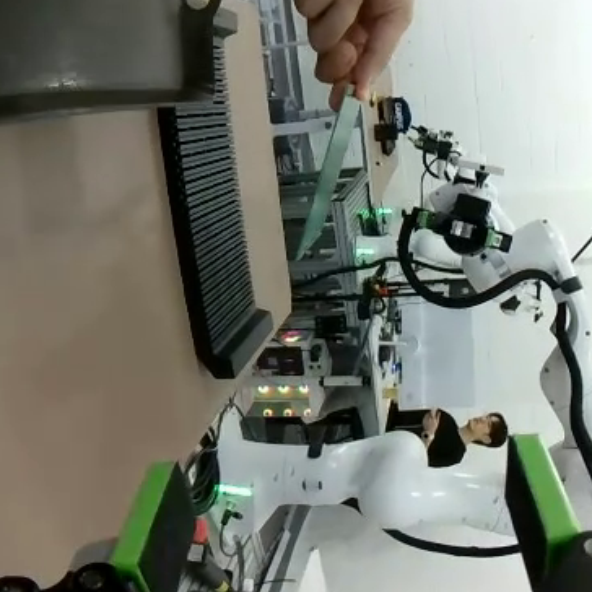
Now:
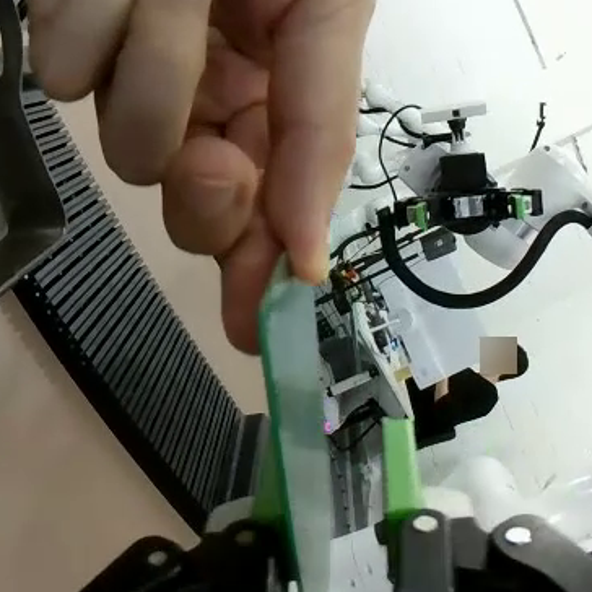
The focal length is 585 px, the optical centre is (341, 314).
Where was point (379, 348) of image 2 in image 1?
[379, 361]
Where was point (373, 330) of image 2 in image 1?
[380, 343]
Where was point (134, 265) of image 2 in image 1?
[230, 175]
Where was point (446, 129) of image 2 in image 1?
[472, 176]
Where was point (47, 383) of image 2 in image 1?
[158, 208]
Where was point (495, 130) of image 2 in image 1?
[562, 225]
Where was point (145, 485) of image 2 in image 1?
[181, 302]
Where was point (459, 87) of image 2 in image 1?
[546, 173]
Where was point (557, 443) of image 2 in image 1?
hidden
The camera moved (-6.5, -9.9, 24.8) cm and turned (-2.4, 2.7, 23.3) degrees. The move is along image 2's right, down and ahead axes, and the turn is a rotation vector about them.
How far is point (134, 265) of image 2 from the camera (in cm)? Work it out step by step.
Match in image 1: (230, 175)
Lens distortion: too large to triangulate
Depth by eye ≈ 55.4 cm
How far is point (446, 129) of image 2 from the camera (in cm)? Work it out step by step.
Match in image 1: (472, 176)
Lens distortion: too large to triangulate
Depth by eye ≈ 64.4 cm
